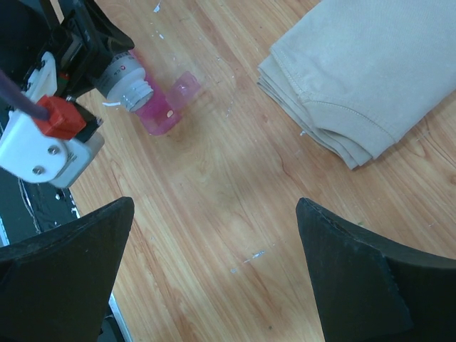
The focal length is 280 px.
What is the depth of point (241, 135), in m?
0.307
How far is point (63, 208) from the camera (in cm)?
36.3
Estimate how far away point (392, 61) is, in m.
0.246
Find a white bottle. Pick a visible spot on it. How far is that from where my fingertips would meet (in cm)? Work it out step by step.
Where the fingertips would meet: at (213, 205), depth ≈ 14.9 cm
White bottle: at (122, 85), depth ≈ 27.2 cm
Ahead = object depth - fingertip depth = 27.2 - 14.9 = 12.3 cm
Right of the fingertips ≈ -9.5 cm
Down from the fingertips ≈ -10.2 cm
Total distance = √(ahead² + right² + down²) = √(12.3² + (-9.5)² + (-10.2)²) = 18.6 cm
